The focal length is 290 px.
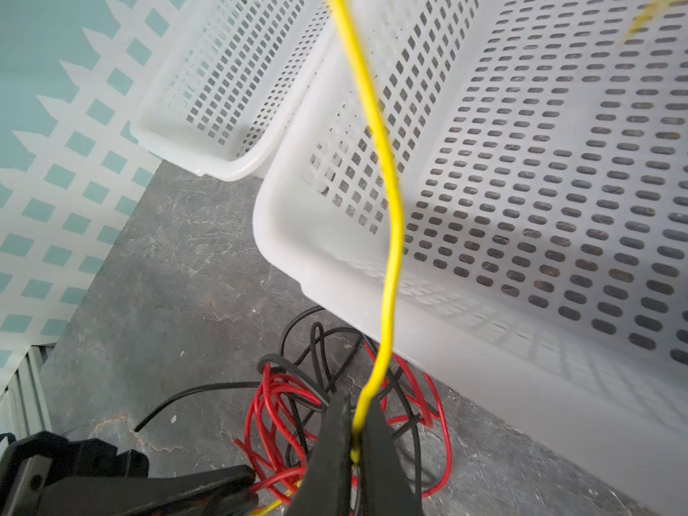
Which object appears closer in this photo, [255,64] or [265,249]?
[265,249]

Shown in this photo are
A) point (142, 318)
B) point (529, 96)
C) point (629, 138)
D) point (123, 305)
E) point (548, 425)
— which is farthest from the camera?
point (123, 305)

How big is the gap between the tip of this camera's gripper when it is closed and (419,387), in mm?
114

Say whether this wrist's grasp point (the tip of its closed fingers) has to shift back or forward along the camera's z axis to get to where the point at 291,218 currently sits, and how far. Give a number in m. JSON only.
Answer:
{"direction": "forward", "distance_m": 0.077}

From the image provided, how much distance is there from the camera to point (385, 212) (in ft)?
0.767

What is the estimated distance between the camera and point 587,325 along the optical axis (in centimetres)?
15.8

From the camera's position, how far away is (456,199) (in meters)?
0.219

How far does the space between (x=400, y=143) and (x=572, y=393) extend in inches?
7.70

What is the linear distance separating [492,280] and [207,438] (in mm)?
280

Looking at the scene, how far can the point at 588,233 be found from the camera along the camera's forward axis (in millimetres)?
172

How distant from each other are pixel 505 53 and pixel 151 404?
1.567ft

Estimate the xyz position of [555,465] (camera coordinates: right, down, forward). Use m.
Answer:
(0.113, 0.103, 0.152)

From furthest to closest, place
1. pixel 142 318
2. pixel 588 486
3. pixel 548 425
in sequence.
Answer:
pixel 142 318, pixel 588 486, pixel 548 425

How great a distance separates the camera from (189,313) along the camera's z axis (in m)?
0.347

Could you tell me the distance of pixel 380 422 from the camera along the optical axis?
0.079 metres

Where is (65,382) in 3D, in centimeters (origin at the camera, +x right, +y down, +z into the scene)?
(-40.2, 16.8, 44.0)

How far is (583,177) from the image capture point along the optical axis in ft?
0.591

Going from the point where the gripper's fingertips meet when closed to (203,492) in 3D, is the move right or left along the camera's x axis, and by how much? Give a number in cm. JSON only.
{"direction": "left", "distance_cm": 6.8}

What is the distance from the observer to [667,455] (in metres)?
0.067

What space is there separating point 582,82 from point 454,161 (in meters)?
0.099

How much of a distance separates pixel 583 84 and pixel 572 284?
13.9 centimetres

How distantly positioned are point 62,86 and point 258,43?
0.329m

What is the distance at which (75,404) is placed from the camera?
1.342ft

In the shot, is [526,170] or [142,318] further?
[142,318]

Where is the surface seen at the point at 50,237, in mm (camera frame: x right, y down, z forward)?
(-495, -33, 510)

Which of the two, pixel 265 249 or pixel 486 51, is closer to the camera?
pixel 265 249

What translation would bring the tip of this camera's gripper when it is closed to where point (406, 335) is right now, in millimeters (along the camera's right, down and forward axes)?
(18, -22, 9)
